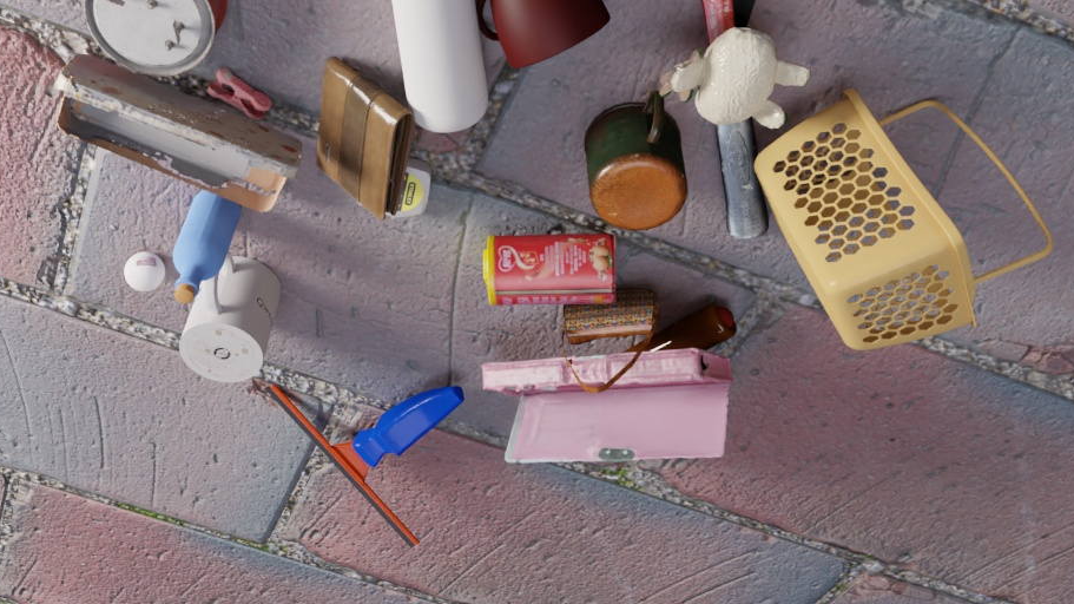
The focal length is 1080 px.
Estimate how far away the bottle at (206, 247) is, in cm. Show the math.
Opposite edges: (221, 196), (179, 302)
Physical size ≈ 10.6 cm
Size in pixels = √((221 - 179)² + (302 - 196)²) = 114 px
Distance from the camera = focal length · physical size / size in pixels = 1080 · 10.6 / 114 = 100.4 cm
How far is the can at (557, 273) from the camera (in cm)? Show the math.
Opposite edges: (483, 269), (615, 268)
Physical size ≈ 12.5 cm
Size in pixels = √((615 - 483)² + (269 - 268)²) = 132 px
Distance from the camera = focal length · physical size / size in pixels = 1080 · 12.5 / 132 = 102.3 cm
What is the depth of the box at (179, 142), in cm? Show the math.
Opposite edges: (55, 79), (293, 178)
Physical size ≈ 22.9 cm
Size in pixels = √((293 - 55)² + (178 - 79)²) = 258 px
Distance from the camera = focal length · physical size / size in pixels = 1080 · 22.9 / 258 = 95.9 cm
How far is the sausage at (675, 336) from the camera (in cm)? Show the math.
Opposite edges: (603, 386), (734, 321)
Physical size ≈ 14.8 cm
Size in pixels = √((734 - 603)² + (386 - 321)²) = 146 px
Distance from the camera = focal length · physical size / size in pixels = 1080 · 14.8 / 146 = 109.5 cm
